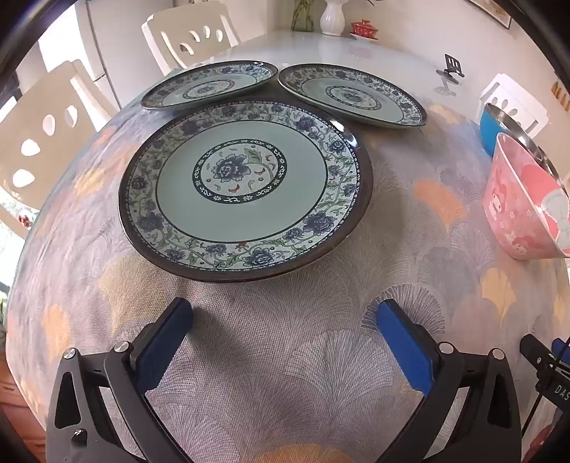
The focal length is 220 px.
Input: Work out whether the point at 440,119 or the point at 358,399 is the more distant one. Reply in plain English.
Output: Of the two, the point at 440,119 and the point at 358,399, the farther is the point at 440,119.
Input: dist the point at 444,128 to the point at 440,119 in cm? Reply in plain English.
Output: The straight-line distance between the point at 444,128 and the point at 440,119 is 2.6 cm.
Input: how about the point at 325,90, is it farther than 40 cm from the camera
Output: No
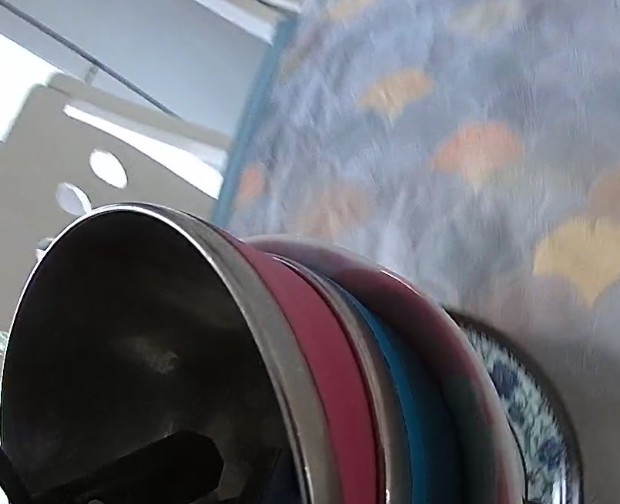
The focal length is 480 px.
Input: Work out whether the point at 26,450 or the point at 341,176 is the more distant one. Reply in plain English.
Output: Of the two, the point at 26,450 and the point at 341,176, the farther is the point at 341,176.
Input: dist the point at 26,450 to the point at 77,157 in cm? Reply in plain English.
Output: The straight-line distance between the point at 26,450 and the point at 77,157 is 45.9 cm.
Input: how about the point at 586,246, is it farther than 40 cm from the camera
Output: No
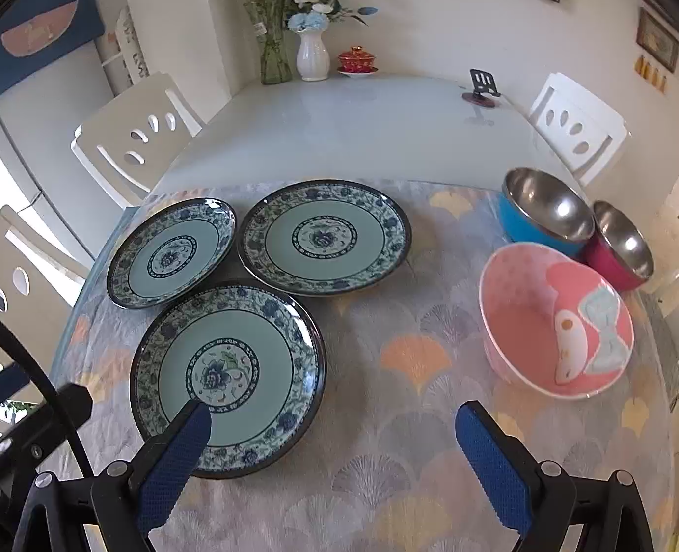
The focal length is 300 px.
Input: Work out whether the point at 150,386 or the point at 318,238 is the more distant one. Reply in plain English.
Output: Of the two, the point at 150,386 and the point at 318,238, the farther is the point at 318,238.
Input: dist the point at 318,238 to the point at 150,386 in cm? Reply in plain English.
Output: The straight-line distance between the point at 318,238 and the point at 150,386 is 23.5 cm.
Input: how about the point at 415,92, is it farther than 40 cm from the camera
Output: Yes
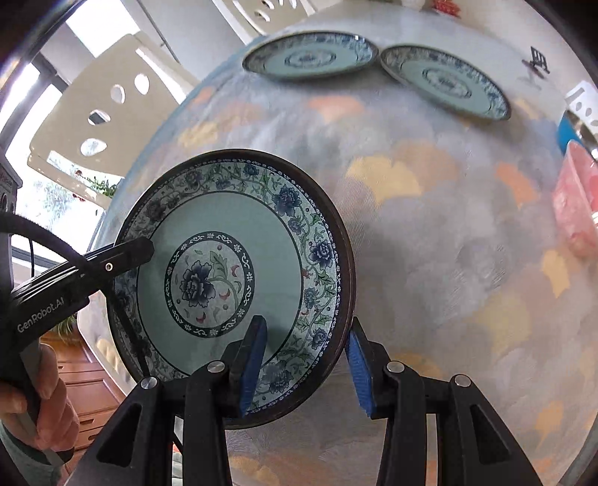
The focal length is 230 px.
Input: Work out whether the point at 156,316 or the point at 286,148 is the more distant one. Reply in plain English.
Output: Of the two, the point at 156,316 and the point at 286,148, the farther is the point at 286,148.
Input: dist the point at 280,340 to the point at 156,316 in cm? Reply in plain English.
Output: The straight-line distance between the point at 280,340 and the point at 156,316 is 10.3 cm.
Input: how about the point at 233,287, is it farther than 20 cm from the camera
Output: No
